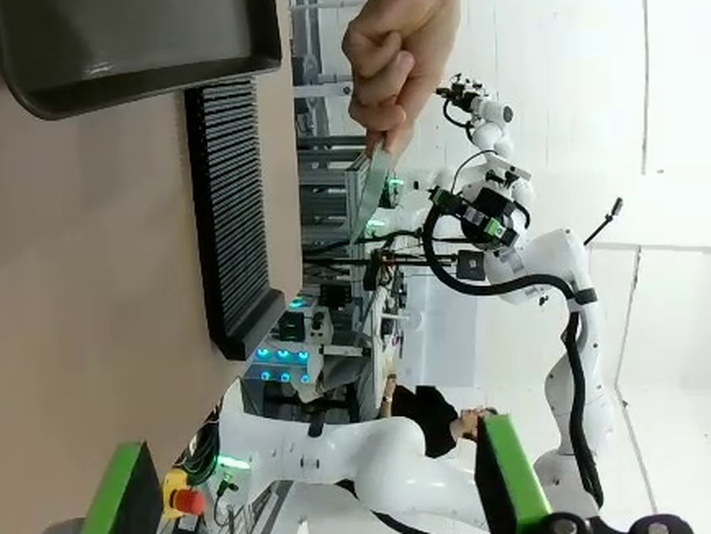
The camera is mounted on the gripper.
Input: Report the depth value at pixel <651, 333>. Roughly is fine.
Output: 16 ft
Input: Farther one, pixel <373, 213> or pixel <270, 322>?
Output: Pixel <373, 213>
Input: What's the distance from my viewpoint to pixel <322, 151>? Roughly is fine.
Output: 10 ft
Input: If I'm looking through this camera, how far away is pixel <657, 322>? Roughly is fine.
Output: 15 ft
